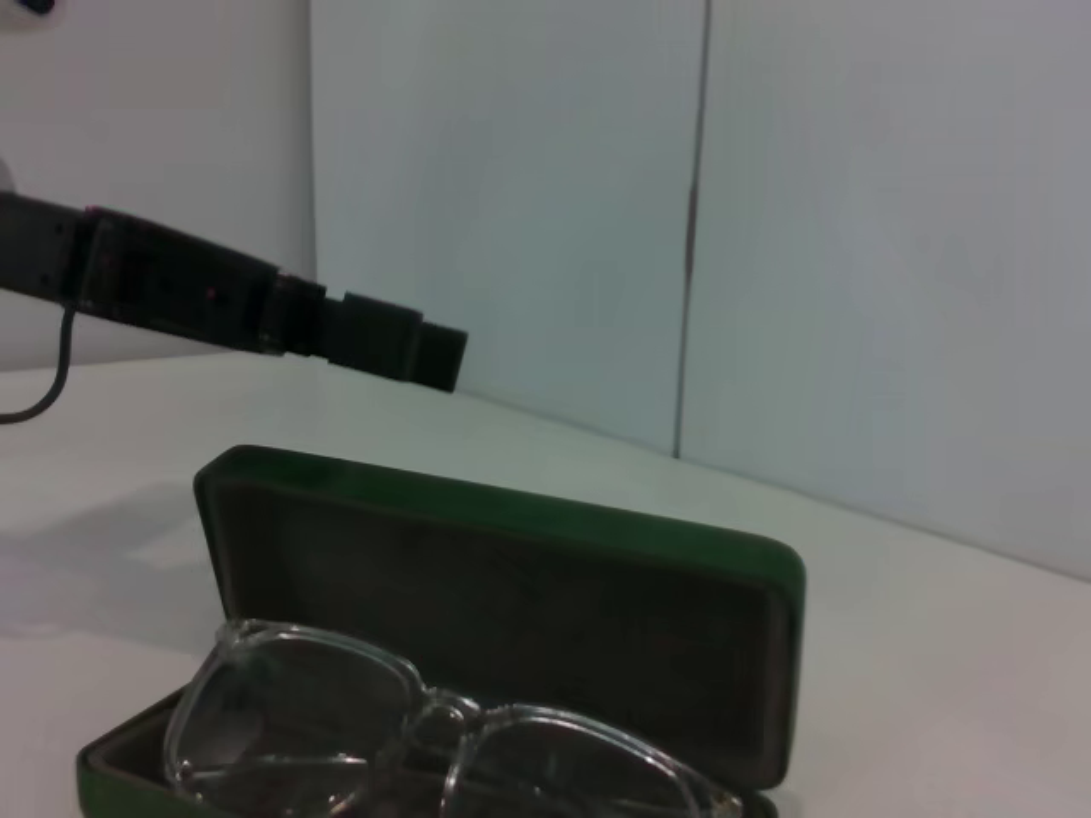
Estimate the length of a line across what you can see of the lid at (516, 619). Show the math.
Actual size: about 15.8 cm
Endpoints: (213, 563), (797, 671)
Size in pixels = sqrt((797 - 213)^2 + (671 - 563)^2) = 594 px
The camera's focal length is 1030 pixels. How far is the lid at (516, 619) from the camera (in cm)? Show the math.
Distance = focal length * actual size / size in pixels = 1030 * 15.8 / 594 = 27.4 cm
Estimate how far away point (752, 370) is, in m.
0.560
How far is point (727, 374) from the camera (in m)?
0.572
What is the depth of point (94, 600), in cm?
37.7
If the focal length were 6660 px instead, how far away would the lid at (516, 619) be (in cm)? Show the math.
Distance = focal length * actual size / size in pixels = 6660 * 15.8 / 594 = 177.2 cm
